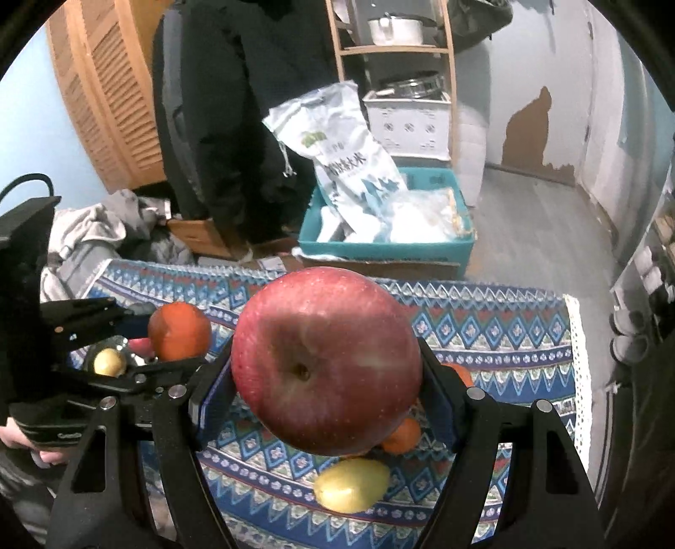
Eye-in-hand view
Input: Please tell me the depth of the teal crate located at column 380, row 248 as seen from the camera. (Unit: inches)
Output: 19.0 inches.
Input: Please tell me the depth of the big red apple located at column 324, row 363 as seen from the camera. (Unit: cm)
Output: 7.2 centimeters.
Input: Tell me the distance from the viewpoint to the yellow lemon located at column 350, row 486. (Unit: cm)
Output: 18.1 centimeters.
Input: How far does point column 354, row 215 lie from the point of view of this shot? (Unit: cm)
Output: 54.7 centimeters.
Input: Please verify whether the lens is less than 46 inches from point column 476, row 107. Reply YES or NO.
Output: YES.
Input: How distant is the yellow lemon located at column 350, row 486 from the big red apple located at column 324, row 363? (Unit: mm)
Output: 203 millimeters.
